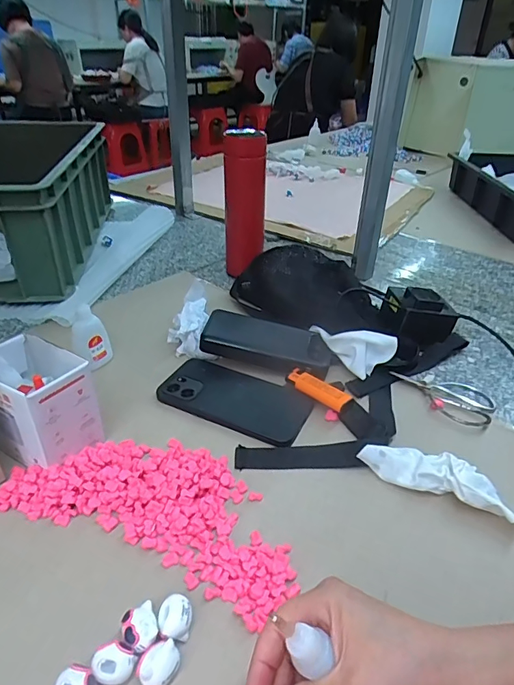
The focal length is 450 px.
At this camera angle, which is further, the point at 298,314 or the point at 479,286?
the point at 479,286

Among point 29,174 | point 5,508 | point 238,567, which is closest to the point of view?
point 238,567

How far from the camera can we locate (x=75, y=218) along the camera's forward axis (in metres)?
0.768

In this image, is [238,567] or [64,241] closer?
[238,567]

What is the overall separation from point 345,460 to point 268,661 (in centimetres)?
20.4

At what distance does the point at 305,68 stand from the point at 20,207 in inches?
86.44

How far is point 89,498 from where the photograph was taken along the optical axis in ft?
1.251

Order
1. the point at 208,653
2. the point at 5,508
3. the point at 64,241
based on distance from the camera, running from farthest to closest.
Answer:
the point at 64,241
the point at 5,508
the point at 208,653

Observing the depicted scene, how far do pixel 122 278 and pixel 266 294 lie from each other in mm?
257

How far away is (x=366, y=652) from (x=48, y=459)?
297 millimetres

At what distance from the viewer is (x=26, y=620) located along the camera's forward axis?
0.311 m

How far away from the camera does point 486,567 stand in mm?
359

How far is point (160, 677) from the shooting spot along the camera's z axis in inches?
10.75

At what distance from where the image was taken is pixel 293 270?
69.5 cm

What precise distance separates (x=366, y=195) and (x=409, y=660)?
62.4 centimetres

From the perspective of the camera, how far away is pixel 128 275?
763 mm

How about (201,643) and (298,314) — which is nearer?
(201,643)

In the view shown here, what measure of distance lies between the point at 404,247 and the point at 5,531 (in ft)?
2.725

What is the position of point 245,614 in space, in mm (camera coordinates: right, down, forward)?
(-8, 189, 311)

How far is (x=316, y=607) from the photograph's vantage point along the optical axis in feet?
0.834

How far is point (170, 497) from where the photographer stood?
14.75 inches

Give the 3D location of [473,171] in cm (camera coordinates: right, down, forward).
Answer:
(55.5, -43.7, 115.1)

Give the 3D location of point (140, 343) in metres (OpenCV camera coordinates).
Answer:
(-0.179, 0.002, 0.689)
